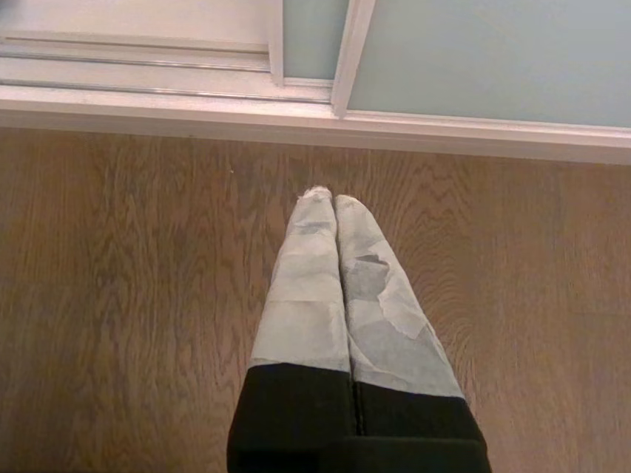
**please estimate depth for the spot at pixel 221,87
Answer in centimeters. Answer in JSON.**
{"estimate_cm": 63.3}

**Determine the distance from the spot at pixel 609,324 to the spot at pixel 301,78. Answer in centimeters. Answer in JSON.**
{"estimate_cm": 56.3}

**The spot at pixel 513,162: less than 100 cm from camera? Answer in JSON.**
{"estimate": true}

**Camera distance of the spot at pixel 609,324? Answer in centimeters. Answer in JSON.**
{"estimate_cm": 70.6}

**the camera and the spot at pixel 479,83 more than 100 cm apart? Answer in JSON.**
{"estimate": false}

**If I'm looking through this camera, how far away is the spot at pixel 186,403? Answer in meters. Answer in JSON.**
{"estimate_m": 0.619}

